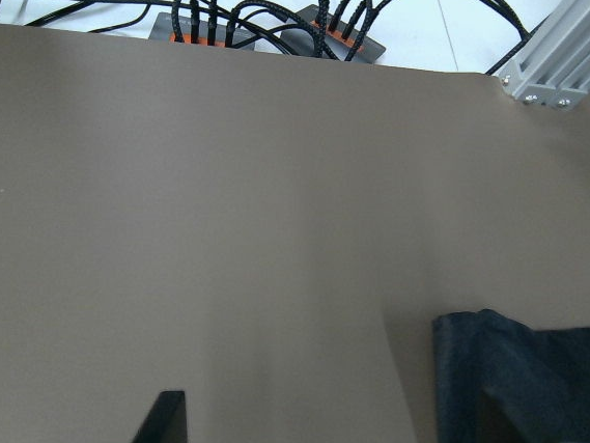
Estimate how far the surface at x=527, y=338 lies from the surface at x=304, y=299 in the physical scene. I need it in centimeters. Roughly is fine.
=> 15 centimeters
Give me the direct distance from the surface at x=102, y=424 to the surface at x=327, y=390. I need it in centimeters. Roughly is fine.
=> 12 centimeters
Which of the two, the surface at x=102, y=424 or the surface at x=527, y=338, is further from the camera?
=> the surface at x=527, y=338
